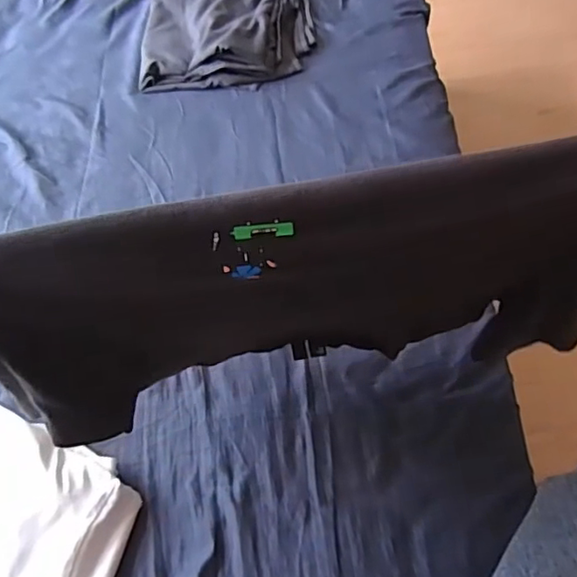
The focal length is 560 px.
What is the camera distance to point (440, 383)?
0.660 metres

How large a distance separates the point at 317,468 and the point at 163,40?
0.802 m

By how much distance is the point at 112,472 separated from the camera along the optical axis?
0.639m

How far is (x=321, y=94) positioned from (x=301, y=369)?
1.602ft

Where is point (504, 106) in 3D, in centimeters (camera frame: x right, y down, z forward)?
(52.4, -44.3, 132.1)

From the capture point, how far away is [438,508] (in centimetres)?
59.4

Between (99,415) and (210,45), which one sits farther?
(210,45)

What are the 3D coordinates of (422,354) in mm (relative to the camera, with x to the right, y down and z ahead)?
(166, 81, 681)

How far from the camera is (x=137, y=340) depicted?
1.624 feet

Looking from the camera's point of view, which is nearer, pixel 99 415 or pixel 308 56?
pixel 99 415

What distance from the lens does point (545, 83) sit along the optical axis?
1262 millimetres

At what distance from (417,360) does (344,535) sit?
0.712ft

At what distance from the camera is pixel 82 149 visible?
0.923 meters

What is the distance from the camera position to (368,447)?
2.073 ft

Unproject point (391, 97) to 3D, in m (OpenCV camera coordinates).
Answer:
(0.170, -0.315, 0.905)

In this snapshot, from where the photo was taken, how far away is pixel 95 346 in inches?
18.26

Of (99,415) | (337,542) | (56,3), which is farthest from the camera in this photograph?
(56,3)

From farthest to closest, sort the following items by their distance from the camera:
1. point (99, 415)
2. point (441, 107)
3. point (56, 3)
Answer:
point (56, 3) → point (441, 107) → point (99, 415)

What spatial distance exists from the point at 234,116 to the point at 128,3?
41.0 cm

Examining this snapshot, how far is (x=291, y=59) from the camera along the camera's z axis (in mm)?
971

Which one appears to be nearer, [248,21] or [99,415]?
[99,415]

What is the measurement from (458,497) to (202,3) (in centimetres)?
97.0

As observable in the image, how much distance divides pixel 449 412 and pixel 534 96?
95.2cm
